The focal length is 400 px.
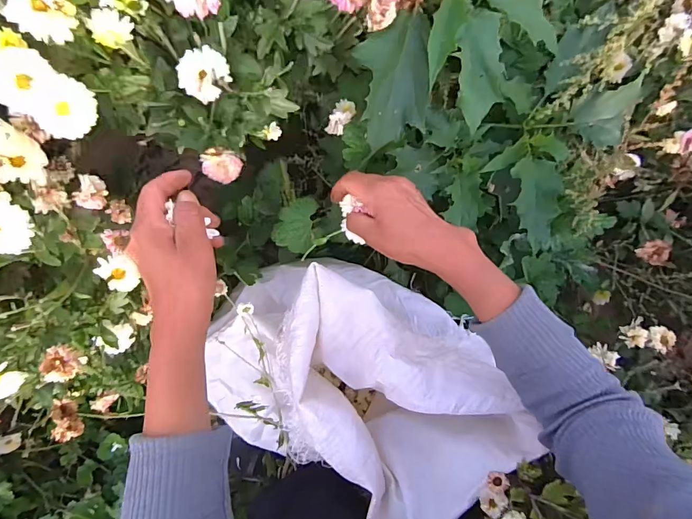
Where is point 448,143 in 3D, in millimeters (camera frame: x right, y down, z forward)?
(145, -163, 572)

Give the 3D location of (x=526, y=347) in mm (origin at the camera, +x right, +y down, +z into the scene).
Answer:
(157, 77, 342)

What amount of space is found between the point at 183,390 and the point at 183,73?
25.9cm

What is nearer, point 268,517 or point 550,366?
point 550,366

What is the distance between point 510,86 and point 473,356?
0.360m

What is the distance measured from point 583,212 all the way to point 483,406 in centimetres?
29.7

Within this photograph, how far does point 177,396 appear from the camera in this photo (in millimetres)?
304

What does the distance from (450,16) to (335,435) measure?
1.579 feet

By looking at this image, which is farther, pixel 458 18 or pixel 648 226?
pixel 648 226

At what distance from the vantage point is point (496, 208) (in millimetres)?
588

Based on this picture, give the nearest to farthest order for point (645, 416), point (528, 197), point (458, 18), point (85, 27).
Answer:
point (645, 416), point (85, 27), point (458, 18), point (528, 197)

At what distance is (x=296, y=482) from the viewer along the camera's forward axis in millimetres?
568

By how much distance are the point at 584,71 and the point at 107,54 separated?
0.536m

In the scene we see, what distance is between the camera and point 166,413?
11.78 inches

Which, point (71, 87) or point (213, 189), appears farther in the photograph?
point (213, 189)

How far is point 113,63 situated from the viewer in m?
0.400

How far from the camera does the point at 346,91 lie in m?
0.592

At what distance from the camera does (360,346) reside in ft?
1.523

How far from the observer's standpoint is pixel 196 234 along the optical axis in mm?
314

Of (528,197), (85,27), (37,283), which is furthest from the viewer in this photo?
(528,197)

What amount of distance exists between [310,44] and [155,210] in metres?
0.278

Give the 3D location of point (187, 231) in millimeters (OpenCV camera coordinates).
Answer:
(-121, -21, 312)

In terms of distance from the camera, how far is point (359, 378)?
1.539 ft
